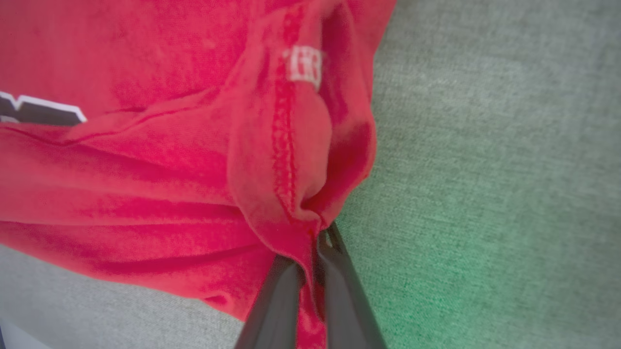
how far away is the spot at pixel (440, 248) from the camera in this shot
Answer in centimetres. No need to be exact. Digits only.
9

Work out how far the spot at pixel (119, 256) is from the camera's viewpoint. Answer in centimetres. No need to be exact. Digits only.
11

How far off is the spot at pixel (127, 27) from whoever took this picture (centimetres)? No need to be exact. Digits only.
9

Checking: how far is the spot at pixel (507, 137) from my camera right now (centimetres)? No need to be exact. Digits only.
7

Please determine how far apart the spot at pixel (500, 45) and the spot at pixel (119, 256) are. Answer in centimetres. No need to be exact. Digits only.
17

